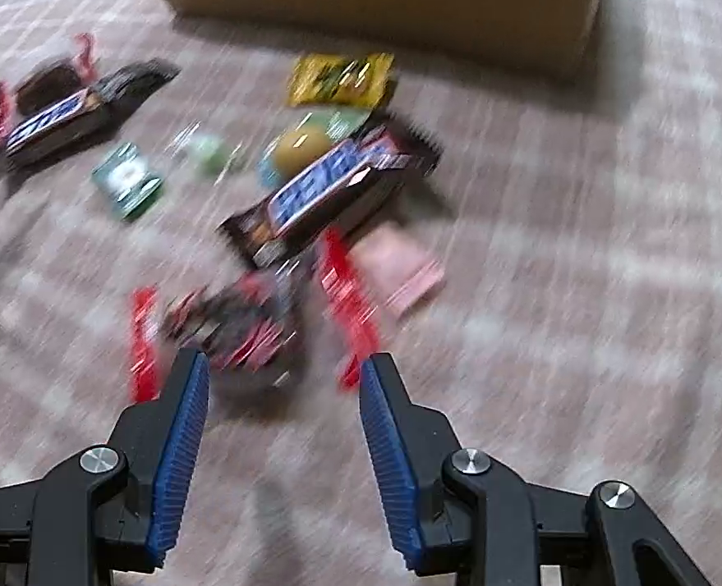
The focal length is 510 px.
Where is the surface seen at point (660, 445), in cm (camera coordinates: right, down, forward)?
(10.3, 5.3, 14.5)

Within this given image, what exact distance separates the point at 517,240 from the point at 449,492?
0.124 meters

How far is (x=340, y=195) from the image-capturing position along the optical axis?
177 mm

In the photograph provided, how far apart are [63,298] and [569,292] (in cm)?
20.7

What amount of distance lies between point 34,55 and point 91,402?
0.288 m

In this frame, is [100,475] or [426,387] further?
[426,387]

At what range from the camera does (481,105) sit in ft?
0.708

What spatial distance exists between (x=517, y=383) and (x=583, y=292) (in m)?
0.043

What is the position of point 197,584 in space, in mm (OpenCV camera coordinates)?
(-50, 100, 144)

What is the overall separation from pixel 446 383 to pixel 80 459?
0.388ft

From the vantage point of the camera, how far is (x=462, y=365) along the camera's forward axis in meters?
0.167

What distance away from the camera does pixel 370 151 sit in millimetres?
182

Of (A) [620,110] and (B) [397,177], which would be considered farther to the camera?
(A) [620,110]

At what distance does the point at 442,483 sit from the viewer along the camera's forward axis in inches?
3.22

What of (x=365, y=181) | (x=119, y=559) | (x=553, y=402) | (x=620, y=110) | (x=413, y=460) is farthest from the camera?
(x=620, y=110)

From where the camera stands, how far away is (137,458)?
7.8 centimetres

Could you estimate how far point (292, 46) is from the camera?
0.249 metres

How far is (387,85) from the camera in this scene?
0.746 ft

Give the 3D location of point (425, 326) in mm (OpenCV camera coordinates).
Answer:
(23, 12, 174)

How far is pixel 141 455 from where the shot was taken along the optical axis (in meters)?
0.079

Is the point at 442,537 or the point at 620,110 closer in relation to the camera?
the point at 442,537

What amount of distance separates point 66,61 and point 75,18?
0.370 feet

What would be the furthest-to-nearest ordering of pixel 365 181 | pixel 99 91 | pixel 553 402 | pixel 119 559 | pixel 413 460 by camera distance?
pixel 99 91 → pixel 365 181 → pixel 553 402 → pixel 413 460 → pixel 119 559
